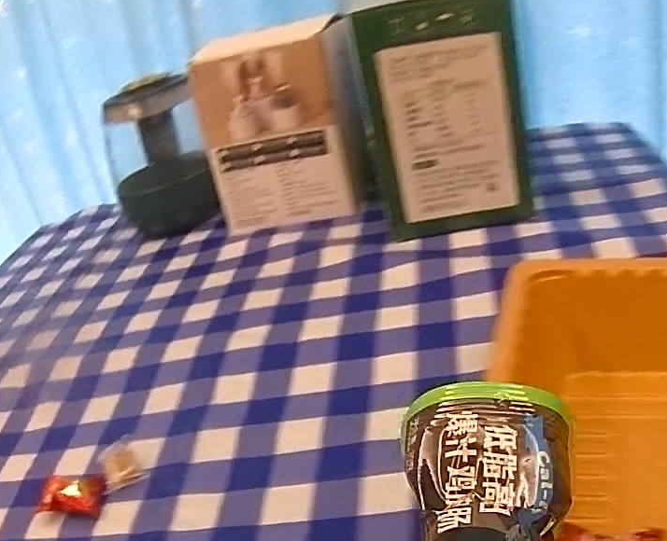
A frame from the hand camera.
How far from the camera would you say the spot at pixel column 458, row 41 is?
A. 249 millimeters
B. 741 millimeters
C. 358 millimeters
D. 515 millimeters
D. 515 millimeters
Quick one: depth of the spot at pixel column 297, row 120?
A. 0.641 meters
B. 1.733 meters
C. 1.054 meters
A. 0.641 meters
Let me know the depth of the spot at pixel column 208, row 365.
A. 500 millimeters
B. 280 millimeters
A. 500 millimeters
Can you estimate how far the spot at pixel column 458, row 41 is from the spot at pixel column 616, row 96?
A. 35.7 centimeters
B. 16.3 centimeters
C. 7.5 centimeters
A. 35.7 centimeters
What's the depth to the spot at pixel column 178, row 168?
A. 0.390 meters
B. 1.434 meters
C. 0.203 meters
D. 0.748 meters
D. 0.748 meters
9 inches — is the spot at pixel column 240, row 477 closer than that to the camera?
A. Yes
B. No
B. No
